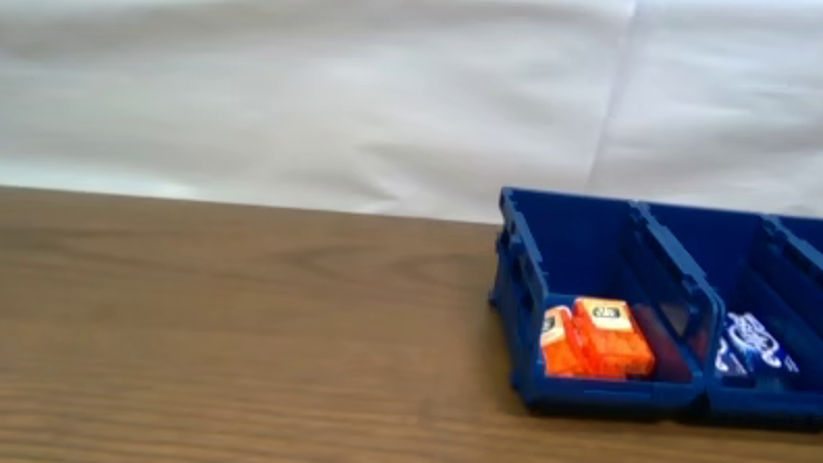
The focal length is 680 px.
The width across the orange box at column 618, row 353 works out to 4 cm.
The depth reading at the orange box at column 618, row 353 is 40 cm.
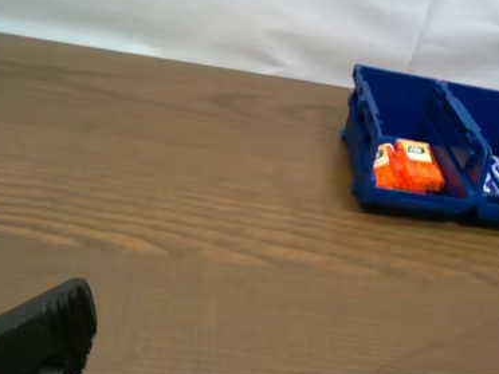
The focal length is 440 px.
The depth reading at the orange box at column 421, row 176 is 40 cm.
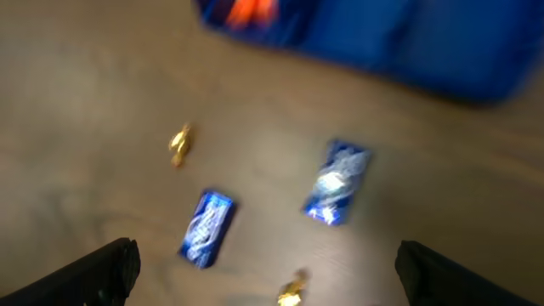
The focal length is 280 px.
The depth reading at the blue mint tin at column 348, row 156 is 26 cm.
